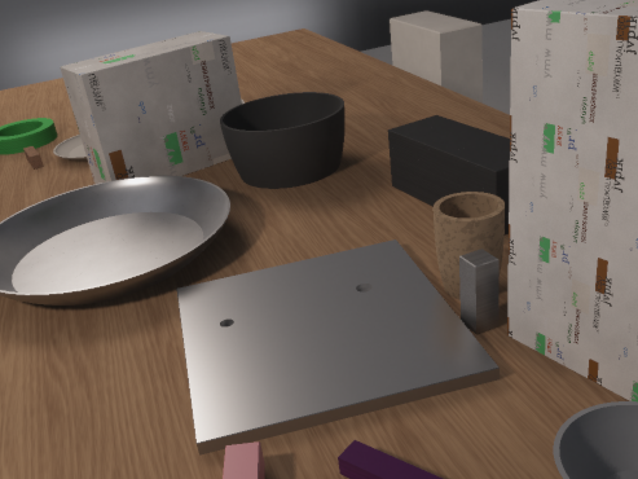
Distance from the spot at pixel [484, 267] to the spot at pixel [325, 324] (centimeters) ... 12.9 centimeters
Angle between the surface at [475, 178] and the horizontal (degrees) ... 90 degrees
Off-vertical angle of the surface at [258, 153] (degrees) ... 7 degrees
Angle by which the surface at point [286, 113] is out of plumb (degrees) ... 7 degrees
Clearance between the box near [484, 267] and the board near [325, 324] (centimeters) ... 0.4 centimeters
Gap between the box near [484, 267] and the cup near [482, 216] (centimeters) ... 1.5 centimeters
